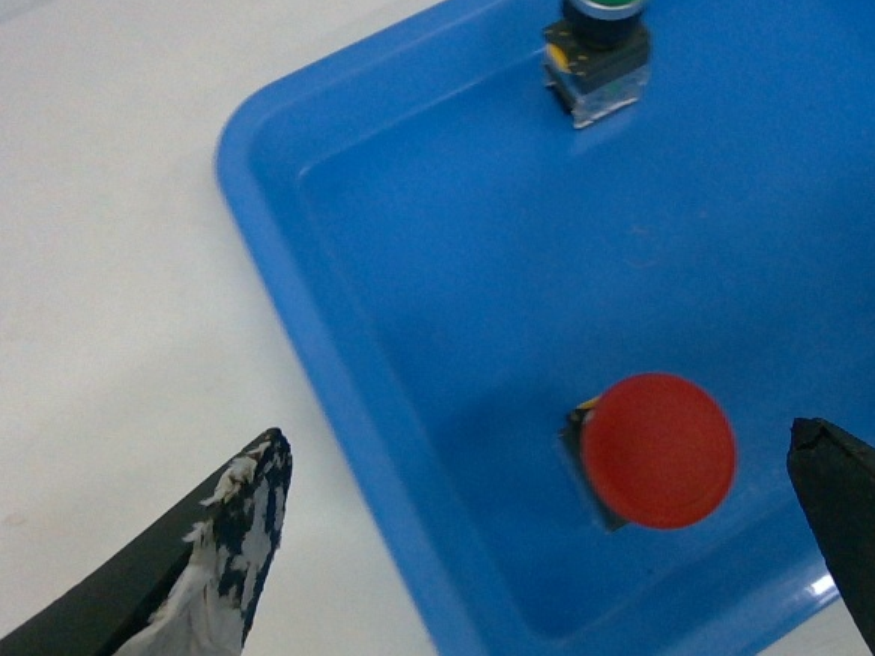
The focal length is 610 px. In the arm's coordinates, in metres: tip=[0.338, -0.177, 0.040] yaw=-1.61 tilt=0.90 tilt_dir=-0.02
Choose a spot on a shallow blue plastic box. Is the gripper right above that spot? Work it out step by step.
Shallow blue plastic box: pixel (376, 372)
Spot straight below the gripper: (536, 498)
Error right in the picture: about -0.058 m
Error up in the picture: about 0.047 m
Picture right, in the arm's axes = (cos(yaw), sin(yaw)) = (cos(-1.61), sin(-1.61)) = (-0.039, -0.999)
Picture up, in the arm's axes = (-sin(yaw), cos(yaw)) = (0.999, -0.039)
Move = error right * picture right + error up * picture up = -0.058 * (-0.039, -0.999) + 0.047 * (0.999, -0.039) = (0.049, 0.056) m
New position = tip + move = (0.338, -0.177) + (0.049, 0.056) = (0.387, -0.121) m
Distance to move = sqrt(0.049^2 + 0.056^2) = 0.074 m
Lined up (within 0.02 m)? 0.074 >= 0.02, so no
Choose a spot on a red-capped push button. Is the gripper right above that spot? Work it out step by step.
Red-capped push button: pixel (658, 451)
Spot straight below the gripper: (536, 498)
Error right in the picture: about 0.029 m
Error up in the picture: about 0.006 m
Picture right, in the arm's axes = (cos(yaw), sin(yaw)) = (cos(-1.61), sin(-1.61)) = (-0.039, -0.999)
Picture up, in the arm's axes = (-sin(yaw), cos(yaw)) = (0.999, -0.039)
Move = error right * picture right + error up * picture up = 0.029 * (-0.039, -0.999) + 0.006 * (0.999, -0.039) = (0.005, -0.029) m
New position = tip + move = (0.338, -0.177) + (0.005, -0.029) = (0.343, -0.206) m
Distance to move = sqrt(0.005^2 + (-0.029)^2) = 0.029 m
Lined up (within 0.02 m)? 0.029 >= 0.02, so no
